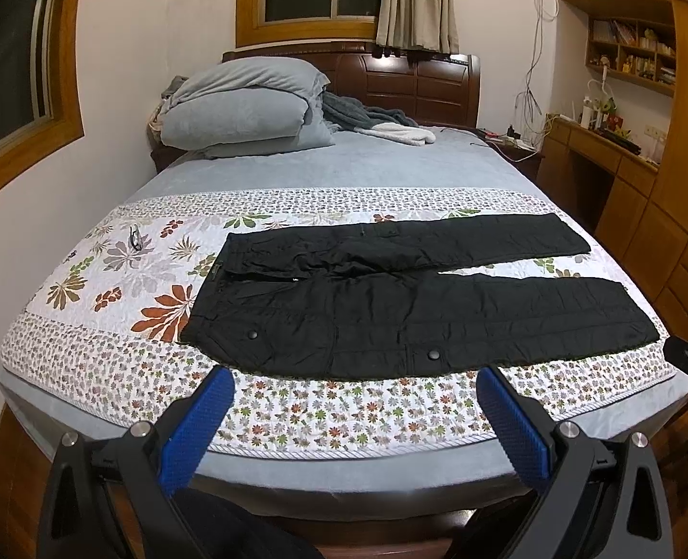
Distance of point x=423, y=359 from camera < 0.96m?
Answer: yep
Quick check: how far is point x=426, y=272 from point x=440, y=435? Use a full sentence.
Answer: As the crow flies, point x=426, y=272 to point x=440, y=435 is 0.324m.
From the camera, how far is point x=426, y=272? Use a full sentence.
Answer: Point x=426, y=272 lies at roughly 0.569m from the camera.
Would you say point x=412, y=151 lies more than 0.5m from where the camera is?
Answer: yep
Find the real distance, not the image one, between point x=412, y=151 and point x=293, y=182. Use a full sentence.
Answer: Point x=412, y=151 and point x=293, y=182 sit about 0.616m from each other.
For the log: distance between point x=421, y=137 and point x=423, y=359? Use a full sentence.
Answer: Taking depth into account, point x=421, y=137 and point x=423, y=359 are 1.282m apart.
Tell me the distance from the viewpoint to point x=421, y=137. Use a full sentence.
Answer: Point x=421, y=137 is at a depth of 1.341m.
